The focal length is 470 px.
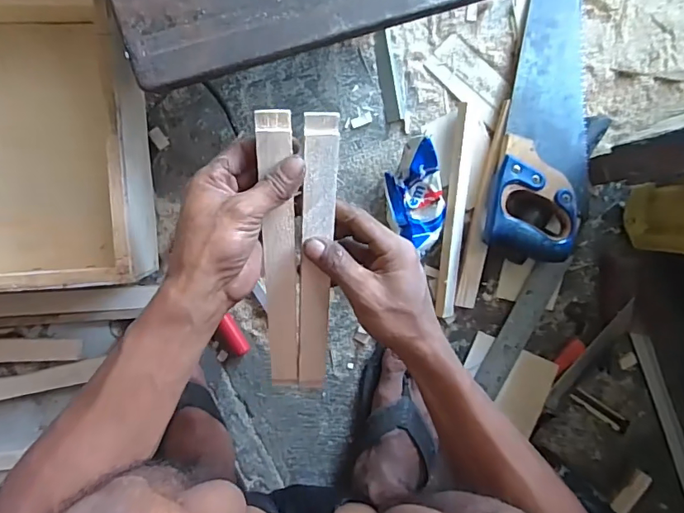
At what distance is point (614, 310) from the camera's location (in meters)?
0.627

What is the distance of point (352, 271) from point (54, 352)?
406 millimetres

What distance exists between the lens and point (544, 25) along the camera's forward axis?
577mm

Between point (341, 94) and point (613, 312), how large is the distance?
44.9cm

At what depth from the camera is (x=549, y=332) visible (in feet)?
2.115

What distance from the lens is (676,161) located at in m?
0.499

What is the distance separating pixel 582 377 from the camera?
0.648 m

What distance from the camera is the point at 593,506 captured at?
61.0 centimetres

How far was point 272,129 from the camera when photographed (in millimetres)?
344

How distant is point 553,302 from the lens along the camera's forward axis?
2.076ft

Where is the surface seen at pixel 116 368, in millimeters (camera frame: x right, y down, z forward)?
(-156, 77, 316)

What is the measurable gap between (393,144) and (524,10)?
22.4 cm

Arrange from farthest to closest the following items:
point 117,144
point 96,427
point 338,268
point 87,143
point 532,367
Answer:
1. point 532,367
2. point 87,143
3. point 117,144
4. point 338,268
5. point 96,427

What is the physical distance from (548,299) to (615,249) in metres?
0.120

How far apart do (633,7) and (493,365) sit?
0.488m

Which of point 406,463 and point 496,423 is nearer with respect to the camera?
point 496,423

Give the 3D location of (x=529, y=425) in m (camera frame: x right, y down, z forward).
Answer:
(0.237, 0.215, 0.612)

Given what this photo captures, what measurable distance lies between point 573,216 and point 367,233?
0.318 metres

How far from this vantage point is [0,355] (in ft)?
1.717

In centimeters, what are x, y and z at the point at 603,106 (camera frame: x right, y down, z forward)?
(33.7, -19.4, 62.2)

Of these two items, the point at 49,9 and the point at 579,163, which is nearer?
the point at 49,9

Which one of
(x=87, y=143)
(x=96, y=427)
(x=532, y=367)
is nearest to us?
(x=96, y=427)
